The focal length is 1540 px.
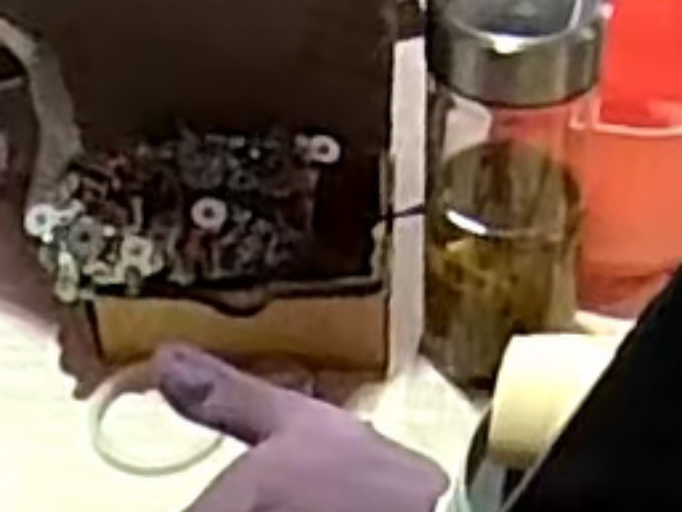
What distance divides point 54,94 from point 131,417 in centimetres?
15.3

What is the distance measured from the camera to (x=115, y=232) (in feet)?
2.223

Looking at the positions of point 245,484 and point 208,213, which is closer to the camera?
point 245,484

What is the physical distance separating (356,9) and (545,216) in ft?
0.434

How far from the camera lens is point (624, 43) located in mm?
814

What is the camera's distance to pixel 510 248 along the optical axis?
0.674 m

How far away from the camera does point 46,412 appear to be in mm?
714

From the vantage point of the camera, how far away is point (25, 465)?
0.690 m

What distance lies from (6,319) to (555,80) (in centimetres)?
30.4

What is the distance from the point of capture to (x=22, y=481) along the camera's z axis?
68.3 centimetres

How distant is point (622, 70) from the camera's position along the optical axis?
820 mm

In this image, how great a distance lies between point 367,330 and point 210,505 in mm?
183

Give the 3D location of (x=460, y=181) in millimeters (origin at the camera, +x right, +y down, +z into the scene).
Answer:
(53, -33, 678)

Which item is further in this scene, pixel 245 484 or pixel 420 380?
pixel 420 380

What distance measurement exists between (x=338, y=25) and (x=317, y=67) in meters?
0.023

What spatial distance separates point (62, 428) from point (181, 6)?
19.8 cm

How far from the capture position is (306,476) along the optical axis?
0.574 metres

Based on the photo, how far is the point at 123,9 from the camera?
2.355 ft

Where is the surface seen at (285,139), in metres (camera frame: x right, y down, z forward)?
(-0.025, -0.054, 0.726)

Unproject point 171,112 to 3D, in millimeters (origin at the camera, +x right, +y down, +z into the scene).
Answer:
(-79, -67, 734)
